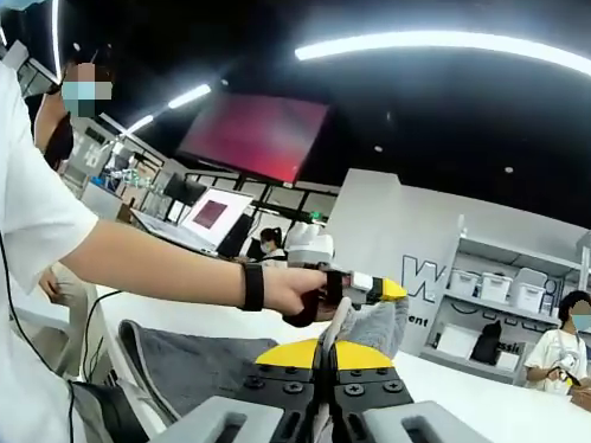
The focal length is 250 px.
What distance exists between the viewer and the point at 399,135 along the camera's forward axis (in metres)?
2.45

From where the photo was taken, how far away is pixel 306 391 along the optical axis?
0.219 ft

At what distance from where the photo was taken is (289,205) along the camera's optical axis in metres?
4.63

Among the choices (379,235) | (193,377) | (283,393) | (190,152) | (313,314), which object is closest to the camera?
(283,393)

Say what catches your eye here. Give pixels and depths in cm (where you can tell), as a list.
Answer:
- grey towel (210, 363): 29.9 cm
- black wristband (250, 286): 30.9 cm
- white desk (494, 422)

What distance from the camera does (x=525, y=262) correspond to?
167.7cm

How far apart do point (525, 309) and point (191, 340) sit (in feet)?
7.95

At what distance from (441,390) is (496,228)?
2670 mm

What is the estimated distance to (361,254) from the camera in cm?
301.4

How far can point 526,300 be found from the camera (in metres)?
1.39

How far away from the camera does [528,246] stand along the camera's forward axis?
192.9 centimetres

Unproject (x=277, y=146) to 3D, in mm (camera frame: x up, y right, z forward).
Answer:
(268, -66, 867)

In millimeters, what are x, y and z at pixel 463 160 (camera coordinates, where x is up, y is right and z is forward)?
(679, 1808, 2217)

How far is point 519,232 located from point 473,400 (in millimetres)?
2715

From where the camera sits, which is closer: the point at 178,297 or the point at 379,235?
the point at 178,297

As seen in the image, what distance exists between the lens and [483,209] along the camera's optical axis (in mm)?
2435

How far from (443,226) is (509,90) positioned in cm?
181.7

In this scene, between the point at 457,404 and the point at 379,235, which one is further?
the point at 379,235
